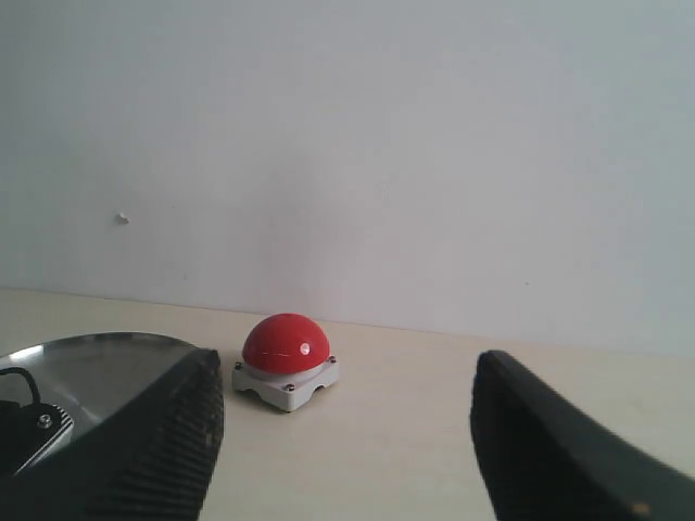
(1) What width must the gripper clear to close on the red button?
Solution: That'd be about 0.085 m.
